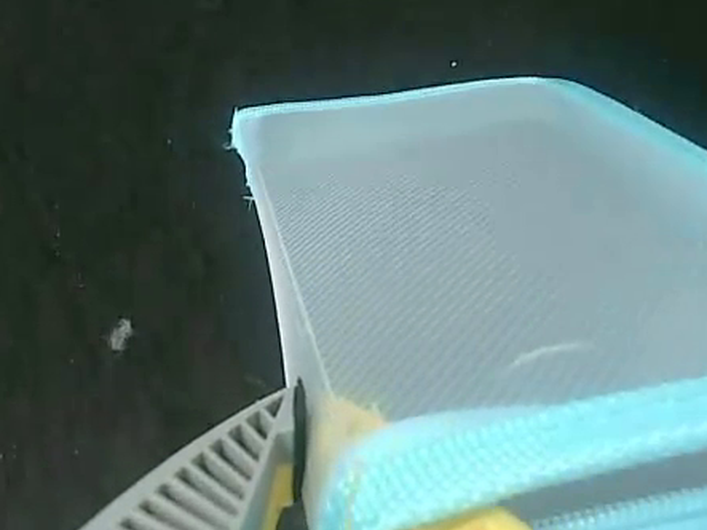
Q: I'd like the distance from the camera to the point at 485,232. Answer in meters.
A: 0.21
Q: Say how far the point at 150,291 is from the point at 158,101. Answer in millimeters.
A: 73
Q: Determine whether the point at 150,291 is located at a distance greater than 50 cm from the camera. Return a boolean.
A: False
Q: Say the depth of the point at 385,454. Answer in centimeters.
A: 10
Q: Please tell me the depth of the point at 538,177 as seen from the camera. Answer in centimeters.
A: 23
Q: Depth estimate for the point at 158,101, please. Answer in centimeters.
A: 28
